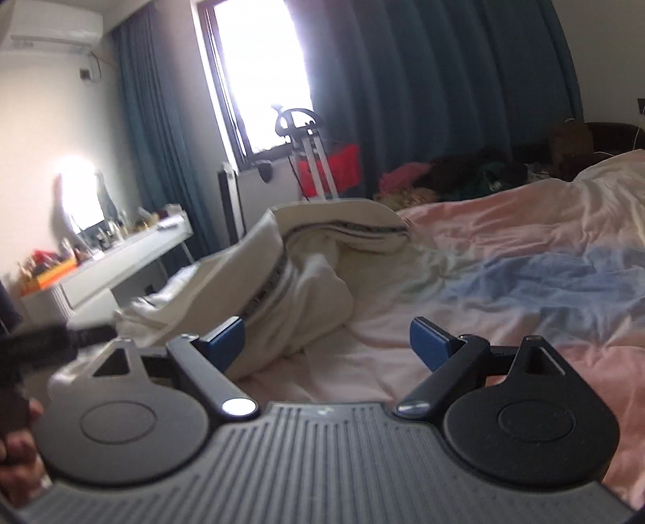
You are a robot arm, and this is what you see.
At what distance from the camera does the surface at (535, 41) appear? 47 in
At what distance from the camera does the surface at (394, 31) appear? 53 in
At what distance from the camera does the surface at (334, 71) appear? 59 in
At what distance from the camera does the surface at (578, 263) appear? 14 in
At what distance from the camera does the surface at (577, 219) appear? 19 in
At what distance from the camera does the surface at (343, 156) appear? 53 in
